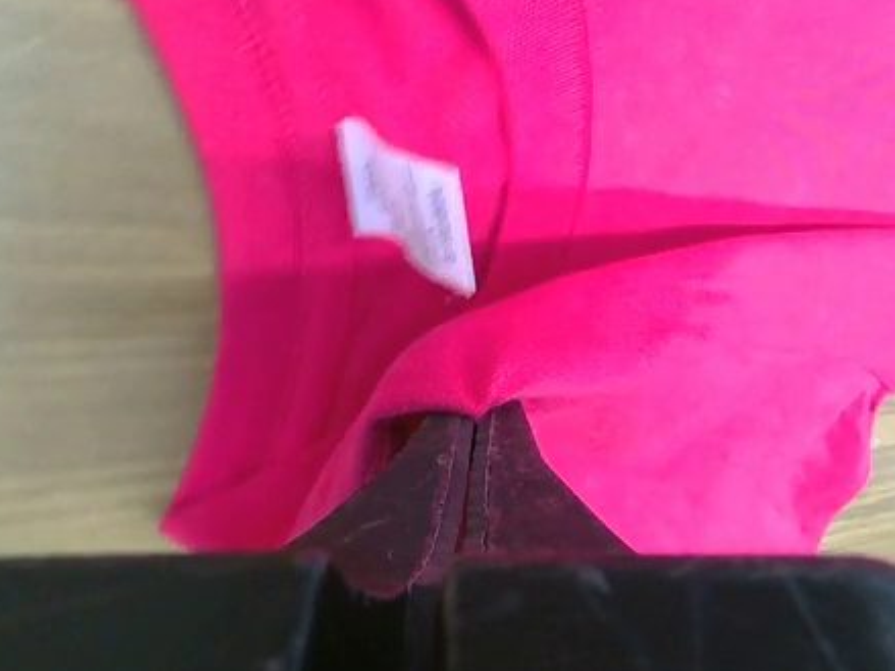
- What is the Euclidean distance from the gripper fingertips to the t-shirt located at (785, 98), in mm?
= 127
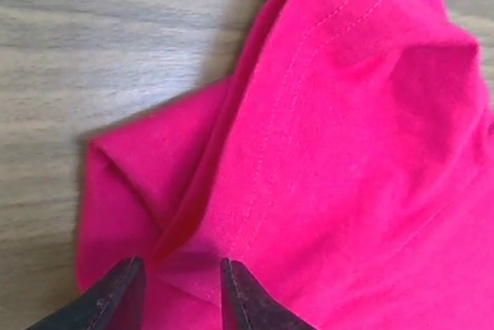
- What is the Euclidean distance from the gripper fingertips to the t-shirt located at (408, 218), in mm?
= 105
